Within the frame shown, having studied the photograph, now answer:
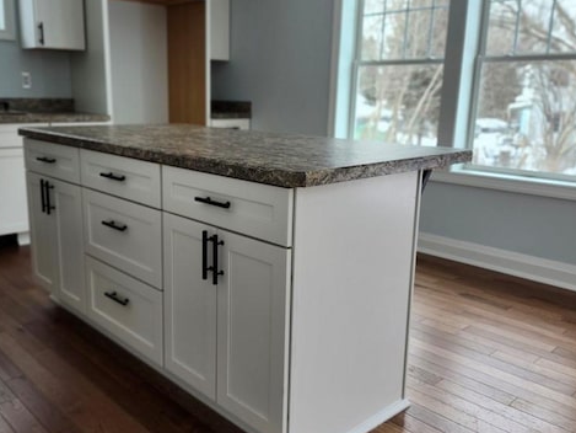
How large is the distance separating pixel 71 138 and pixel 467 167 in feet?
8.78

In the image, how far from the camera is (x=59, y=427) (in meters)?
1.80

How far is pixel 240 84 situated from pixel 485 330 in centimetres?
328

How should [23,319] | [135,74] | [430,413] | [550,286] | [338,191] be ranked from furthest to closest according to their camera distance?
[135,74] > [550,286] > [23,319] > [430,413] > [338,191]

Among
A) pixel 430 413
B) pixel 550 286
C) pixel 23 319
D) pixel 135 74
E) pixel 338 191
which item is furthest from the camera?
pixel 135 74

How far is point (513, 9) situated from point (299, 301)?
2893mm

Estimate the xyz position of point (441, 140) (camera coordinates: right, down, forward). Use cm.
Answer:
(105, -52, 379)

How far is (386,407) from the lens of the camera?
77.2 inches

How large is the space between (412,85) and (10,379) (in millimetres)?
3211

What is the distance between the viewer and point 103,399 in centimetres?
198

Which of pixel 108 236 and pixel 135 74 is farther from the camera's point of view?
pixel 135 74

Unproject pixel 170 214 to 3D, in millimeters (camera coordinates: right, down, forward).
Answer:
(-404, -6, 1822)

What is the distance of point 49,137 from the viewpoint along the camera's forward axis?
2403 millimetres

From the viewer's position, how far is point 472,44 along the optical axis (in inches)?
144

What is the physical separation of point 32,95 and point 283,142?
9.84 feet

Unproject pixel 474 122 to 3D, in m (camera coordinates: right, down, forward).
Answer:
(1.27, -0.64, 3.78)

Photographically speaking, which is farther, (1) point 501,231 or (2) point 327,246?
(1) point 501,231

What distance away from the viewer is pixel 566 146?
134 inches

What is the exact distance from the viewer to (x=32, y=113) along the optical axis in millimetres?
4011

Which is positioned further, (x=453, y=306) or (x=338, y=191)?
(x=453, y=306)

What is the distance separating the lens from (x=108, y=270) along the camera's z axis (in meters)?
2.24

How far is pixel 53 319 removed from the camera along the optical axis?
265 cm

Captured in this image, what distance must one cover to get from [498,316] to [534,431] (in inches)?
39.9
